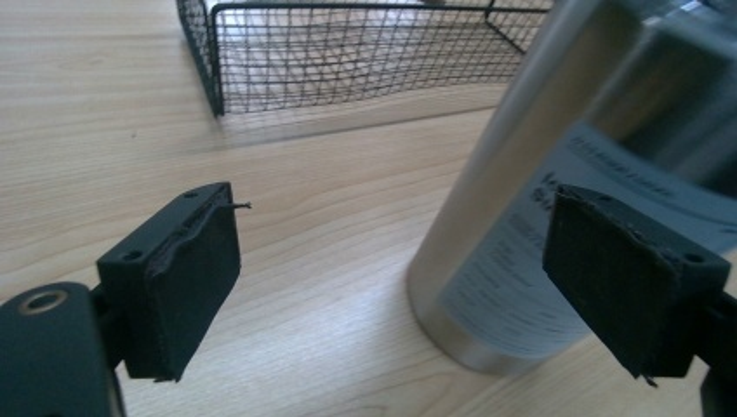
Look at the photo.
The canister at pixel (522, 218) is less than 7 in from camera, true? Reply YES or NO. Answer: YES
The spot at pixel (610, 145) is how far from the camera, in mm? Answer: The z-distance from the camera to the spot at pixel (610, 145) is 97 mm.
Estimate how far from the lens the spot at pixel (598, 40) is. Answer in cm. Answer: Relative to the camera, the spot at pixel (598, 40) sits at a depth of 9.2 cm.
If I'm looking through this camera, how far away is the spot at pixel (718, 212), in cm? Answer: Relative to the camera, the spot at pixel (718, 212) sits at a depth of 9.3 cm.
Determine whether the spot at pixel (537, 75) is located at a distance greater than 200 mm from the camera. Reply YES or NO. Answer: NO
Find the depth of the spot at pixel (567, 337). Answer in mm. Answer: Measured from the camera, the spot at pixel (567, 337) is 157 mm away.
